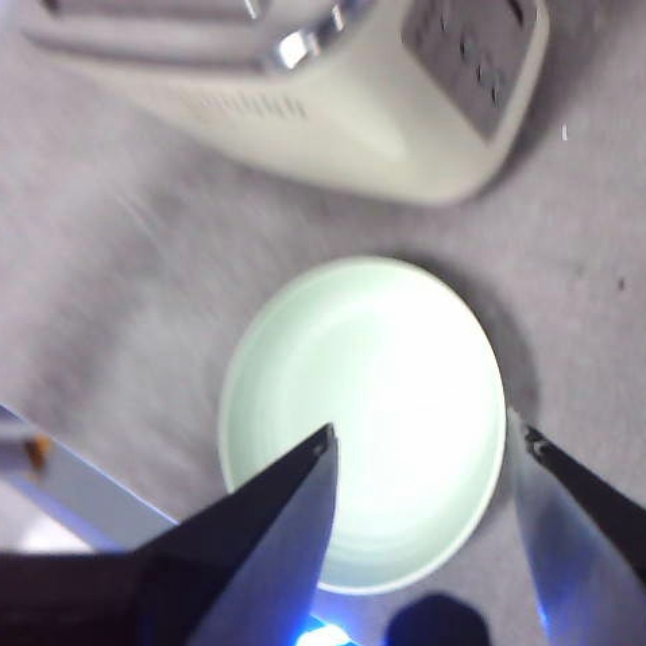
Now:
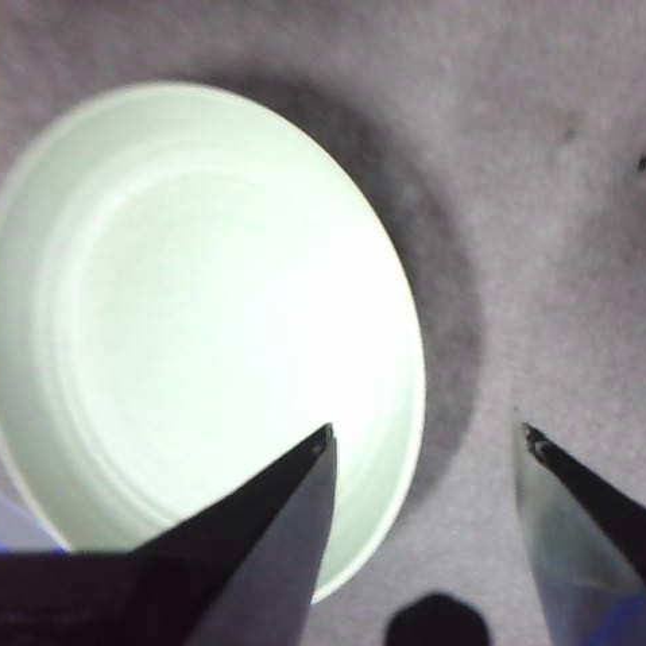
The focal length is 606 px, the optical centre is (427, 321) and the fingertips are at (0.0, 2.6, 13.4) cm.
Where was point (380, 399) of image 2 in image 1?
[476, 434]
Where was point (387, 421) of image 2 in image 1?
[479, 453]
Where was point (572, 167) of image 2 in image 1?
[582, 291]
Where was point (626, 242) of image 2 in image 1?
[616, 327]
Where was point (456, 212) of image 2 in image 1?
[518, 319]
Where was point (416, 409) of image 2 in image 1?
[499, 441]
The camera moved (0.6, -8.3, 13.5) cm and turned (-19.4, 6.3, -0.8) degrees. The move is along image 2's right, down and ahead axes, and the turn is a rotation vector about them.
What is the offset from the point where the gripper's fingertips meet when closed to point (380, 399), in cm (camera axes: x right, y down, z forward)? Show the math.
In image 1: (476, 434)
Lens distortion: small
Corrected for the turn = (476, 434) rotated by (19.4, -6.3, 0.8) degrees = (408, 227)
Shift in y = 227 - 399 = -172 px
Pixels from centre = 227 - 321 = -94 px
Depth = (focal length * move down - pixels from centre * move ahead) / shift = (606 * (-8.3) - (-94) * 13.5) / (-172) = (-5029.8 - (-1269)) / (-172) = -3760.8 / (-172) = 21.9 cm
Right of the camera = (x - centre x) * depth / focal length = (380 - 427) * 21.9 / 606 = -1.7 cm
Down from the camera = (y - centre y) * depth / focal length = (399 - 321) * 21.9 / 606 = 2.8 cm
Offset = (right, down, depth) - fingertips = (-1.7, 2.8, 21.9) - (0.0, 2.6, 13.4) = (-1.7, 0.2, 8.5) cm
Between the fingers? no
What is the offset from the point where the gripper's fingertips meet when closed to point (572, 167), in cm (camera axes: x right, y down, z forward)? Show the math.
In image 1: (582, 291)
Lens distortion: small
Corrected for the turn = (582, 291) rotated by (19.4, -6.3, 0.8) degrees = (523, 78)
Shift in y = 78 - 167 = -89 px
Pixels from centre = 78 - 321 = -243 px
Depth = (focal length * move down - pixels from centre * move ahead) / shift = (606 * (-8.3) - (-243) * 13.5) / (-89) = (-5029.8 - (-3280.5)) / (-89) = -1749.3 / (-89) = 19.7 cm
Right of the camera = (x - centre x) * depth / focal length = (572 - 427) * 19.7 / 606 = 4.7 cm
Down from the camera = (y - centre y) * depth / focal length = (167 - 321) * 19.7 / 606 = -5.0 cm
Offset = (right, down, depth) - fingertips = (4.7, -5.0, 19.7) - (0.0, 2.6, 13.4) = (4.7, -7.6, 6.3) cm
Between the fingers? no
